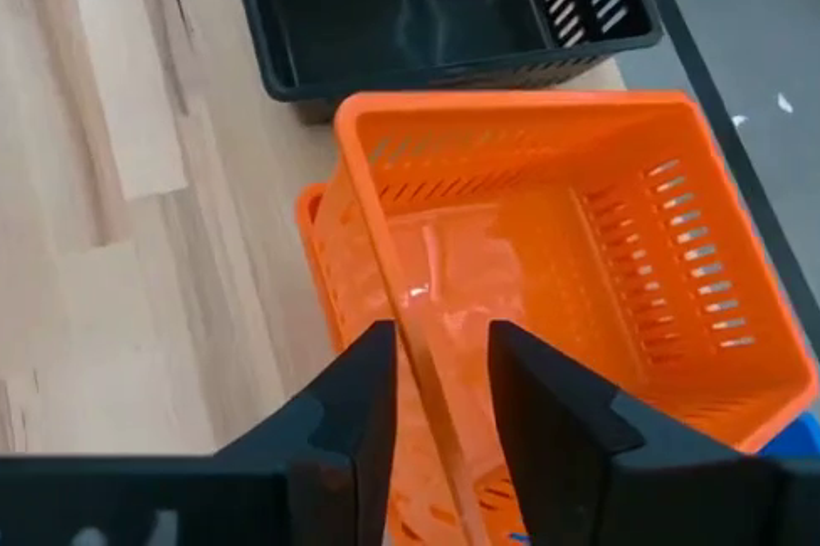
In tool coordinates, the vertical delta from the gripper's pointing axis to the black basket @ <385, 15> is 3 in up.
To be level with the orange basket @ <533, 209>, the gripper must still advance 6 in.
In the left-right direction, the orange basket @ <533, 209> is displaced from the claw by 2 in right.
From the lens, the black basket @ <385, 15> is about 17 in away.
